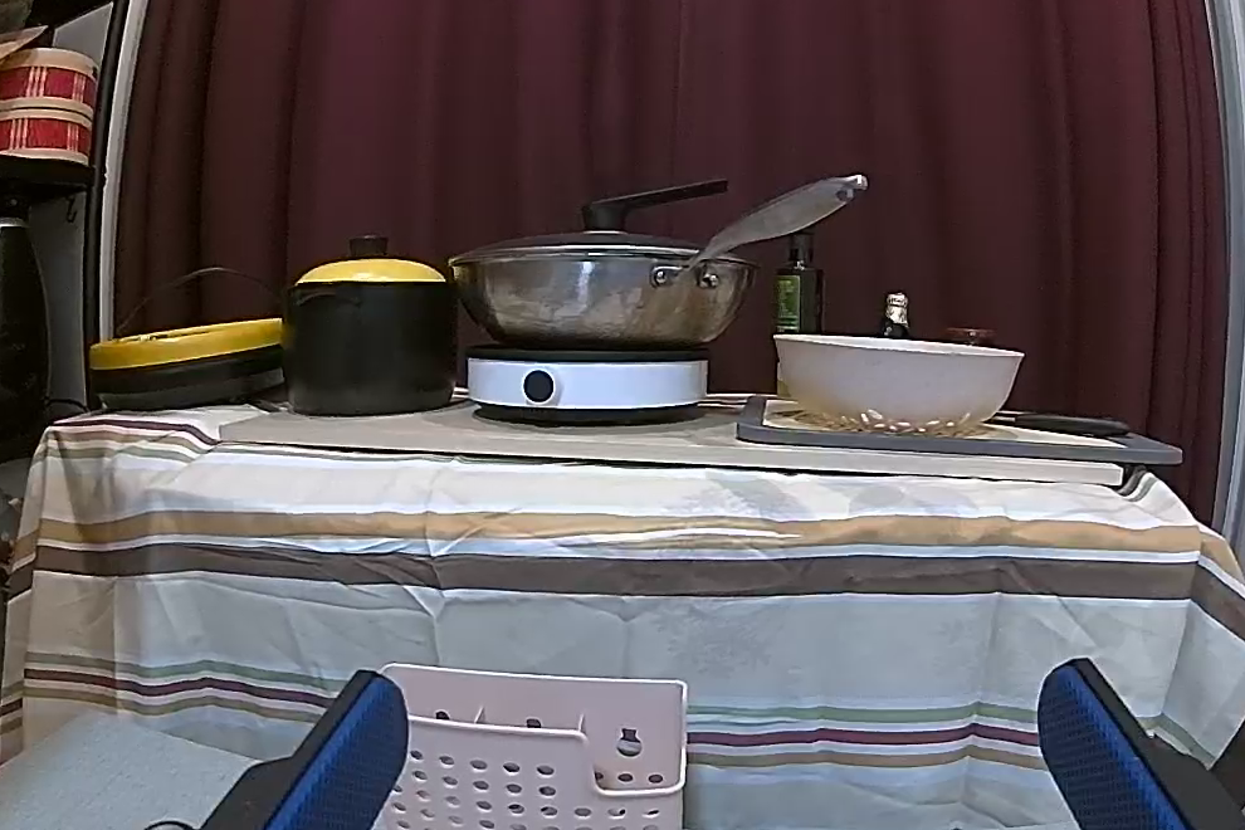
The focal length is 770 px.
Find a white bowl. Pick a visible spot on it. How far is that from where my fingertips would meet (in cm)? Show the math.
Where the fingertips would meet: pixel (729, 673), depth ≈ 12.9 cm
White bowl: pixel (852, 381), depth ≈ 64.6 cm
Forward = object depth − fingertip depth = 64.6 − 12.9 = 51.7 cm
Right of the fingertips ≈ 10.9 cm
Down from the fingertips ≈ -10.4 cm
Total distance = √(forward² + right² + down²) = √(51.7² + 10.9² + (-10.4)²) = 53.9 cm
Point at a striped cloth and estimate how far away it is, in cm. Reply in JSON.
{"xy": [865, 636], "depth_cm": 58.1}
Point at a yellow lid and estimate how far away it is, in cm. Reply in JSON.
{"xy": [201, 342], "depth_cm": 74.3}
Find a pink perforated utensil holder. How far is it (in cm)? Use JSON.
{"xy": [537, 796], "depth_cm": 39.3}
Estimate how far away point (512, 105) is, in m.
1.047
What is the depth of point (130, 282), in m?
1.003
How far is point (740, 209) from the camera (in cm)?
104.7
